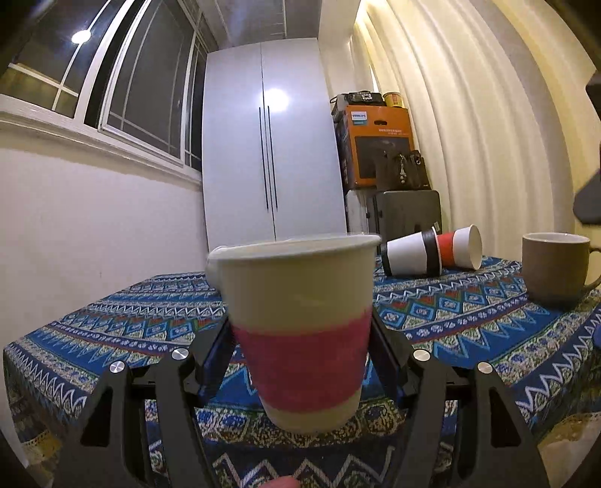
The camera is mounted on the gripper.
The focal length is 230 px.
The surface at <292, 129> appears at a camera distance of 152.0 centimeters.
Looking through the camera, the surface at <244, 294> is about 7.7 centimeters away.
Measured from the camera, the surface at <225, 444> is 7.9 centimeters away.
